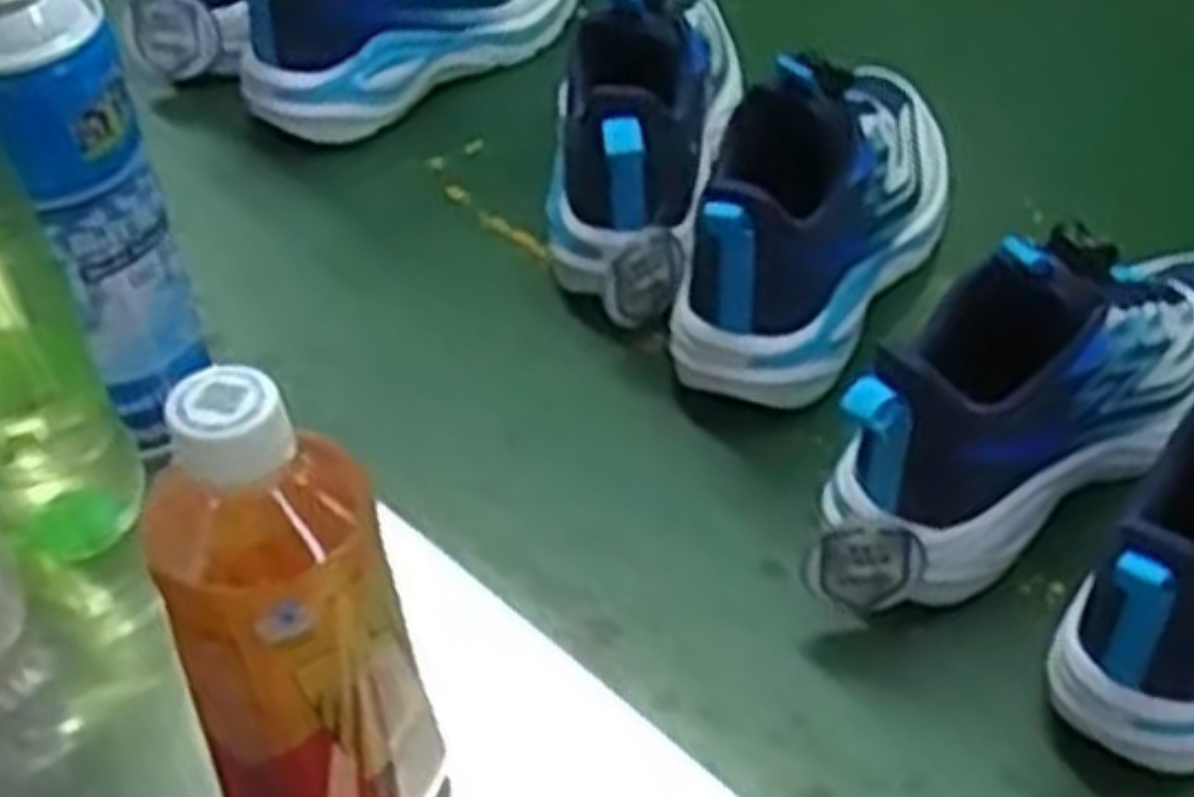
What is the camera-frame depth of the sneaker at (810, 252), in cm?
75.4
